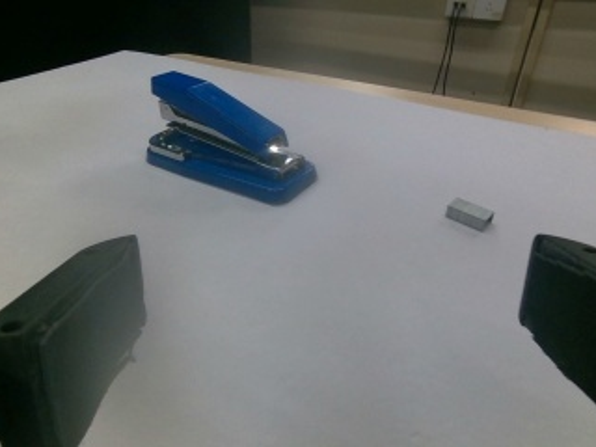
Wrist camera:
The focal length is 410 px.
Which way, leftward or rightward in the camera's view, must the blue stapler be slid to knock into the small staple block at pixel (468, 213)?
Rightward
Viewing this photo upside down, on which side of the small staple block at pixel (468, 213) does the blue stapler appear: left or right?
Right
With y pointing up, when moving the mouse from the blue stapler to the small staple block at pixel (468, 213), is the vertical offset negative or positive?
Negative
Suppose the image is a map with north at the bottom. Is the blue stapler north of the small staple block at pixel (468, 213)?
No
